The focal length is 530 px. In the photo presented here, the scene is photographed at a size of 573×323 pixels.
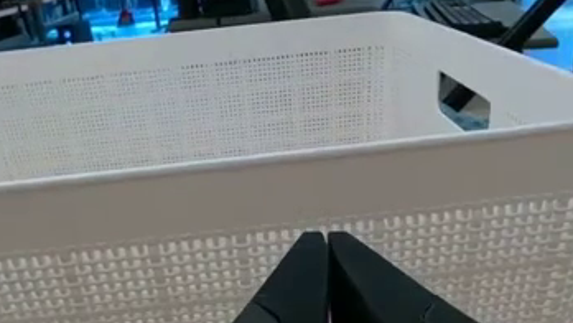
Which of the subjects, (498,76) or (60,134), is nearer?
(498,76)

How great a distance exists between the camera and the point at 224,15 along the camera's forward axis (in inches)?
44.14

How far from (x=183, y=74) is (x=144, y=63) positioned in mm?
32

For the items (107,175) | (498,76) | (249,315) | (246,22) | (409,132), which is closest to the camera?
(249,315)

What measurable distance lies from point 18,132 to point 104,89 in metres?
0.08

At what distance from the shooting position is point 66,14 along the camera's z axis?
487.5 cm

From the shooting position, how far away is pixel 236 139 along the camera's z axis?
437 millimetres

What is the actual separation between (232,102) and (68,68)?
5.21 inches

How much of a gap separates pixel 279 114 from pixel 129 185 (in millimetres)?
289

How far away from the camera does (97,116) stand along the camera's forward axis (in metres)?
0.42

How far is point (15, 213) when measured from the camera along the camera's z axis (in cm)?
15.2

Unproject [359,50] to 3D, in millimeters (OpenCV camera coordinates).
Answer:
(57, -88, 422)

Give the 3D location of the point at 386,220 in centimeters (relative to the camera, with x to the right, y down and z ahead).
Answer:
(3.0, 1.8, 16.4)

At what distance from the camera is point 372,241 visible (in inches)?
6.60

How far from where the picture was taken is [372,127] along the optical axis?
1.439 feet

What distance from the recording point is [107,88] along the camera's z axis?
0.42 meters

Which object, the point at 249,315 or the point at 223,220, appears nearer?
the point at 249,315

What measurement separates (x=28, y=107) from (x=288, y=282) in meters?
0.40

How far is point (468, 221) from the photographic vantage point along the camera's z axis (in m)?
0.17

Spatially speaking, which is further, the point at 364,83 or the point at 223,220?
the point at 364,83

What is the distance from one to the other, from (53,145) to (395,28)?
288 mm

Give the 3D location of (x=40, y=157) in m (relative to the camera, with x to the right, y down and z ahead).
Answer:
(-0.202, -0.003, 0.430)

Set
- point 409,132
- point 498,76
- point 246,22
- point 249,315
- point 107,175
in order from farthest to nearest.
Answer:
point 246,22
point 409,132
point 498,76
point 107,175
point 249,315
